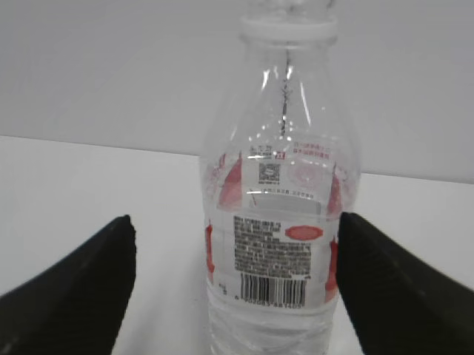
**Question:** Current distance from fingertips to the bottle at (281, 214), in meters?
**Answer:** 0.024

